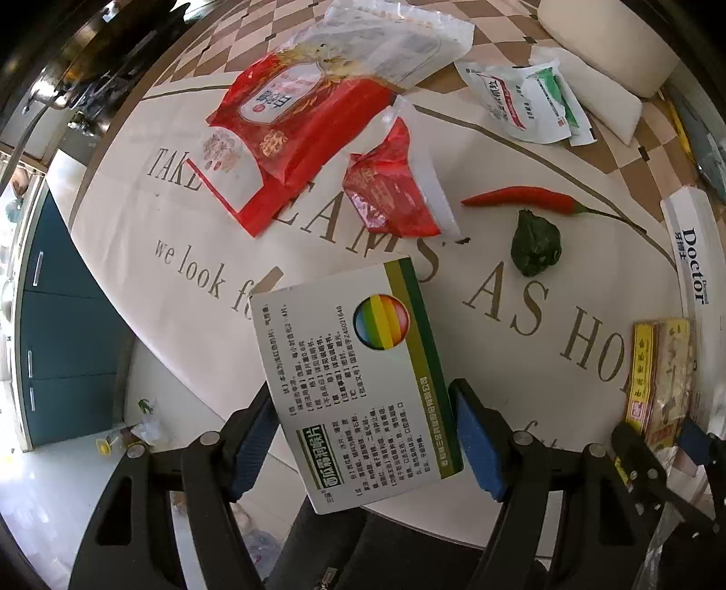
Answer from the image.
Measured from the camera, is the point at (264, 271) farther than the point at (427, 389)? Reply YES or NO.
YES.
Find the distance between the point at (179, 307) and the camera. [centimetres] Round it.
15
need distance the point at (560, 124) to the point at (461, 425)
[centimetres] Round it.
18
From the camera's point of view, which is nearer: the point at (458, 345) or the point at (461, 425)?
point at (461, 425)
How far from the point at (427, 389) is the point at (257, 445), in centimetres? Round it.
6
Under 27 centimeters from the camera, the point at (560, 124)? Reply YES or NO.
YES.
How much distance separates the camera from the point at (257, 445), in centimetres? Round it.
8
